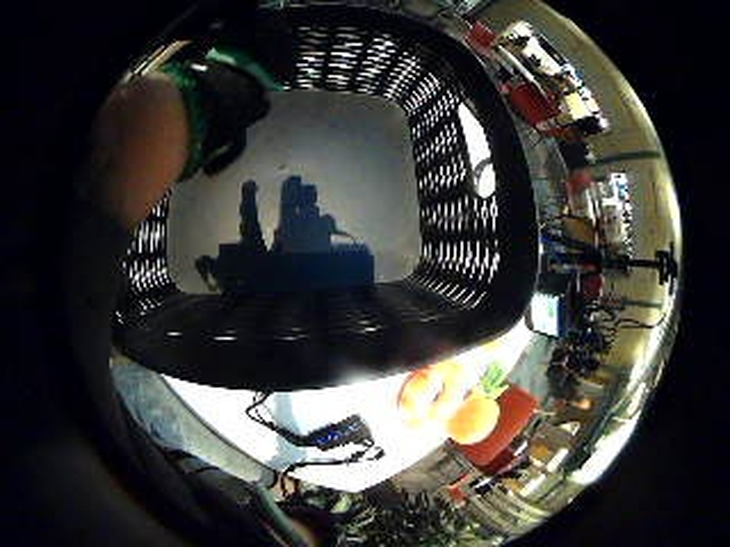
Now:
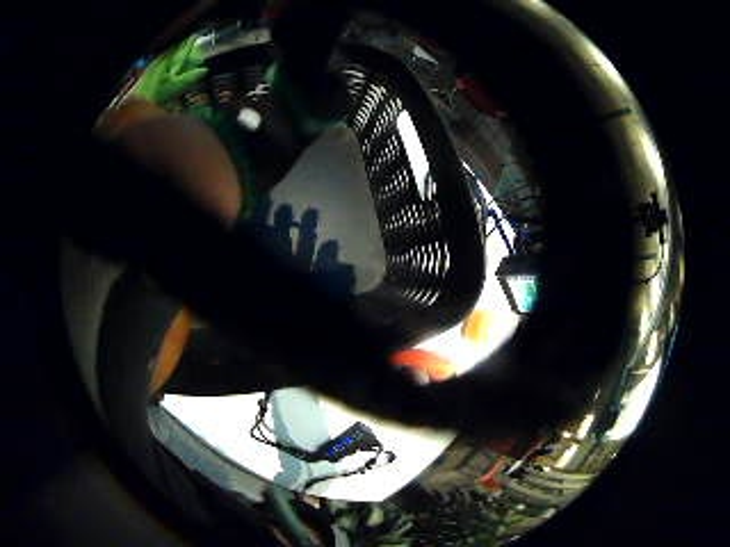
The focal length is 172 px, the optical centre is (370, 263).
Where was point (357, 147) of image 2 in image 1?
[406, 128]
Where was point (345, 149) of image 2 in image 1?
[394, 128]
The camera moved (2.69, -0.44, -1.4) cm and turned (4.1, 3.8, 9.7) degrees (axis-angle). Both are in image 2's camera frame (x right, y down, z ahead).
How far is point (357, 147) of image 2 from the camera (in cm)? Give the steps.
Match in image 1: (406, 128)
Lens distortion: too large to triangulate
Depth by eye ≈ 23.9 cm
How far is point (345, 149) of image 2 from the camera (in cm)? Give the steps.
Match in image 1: (394, 128)
Lens distortion: too large to triangulate
Depth by eye ≈ 23.2 cm
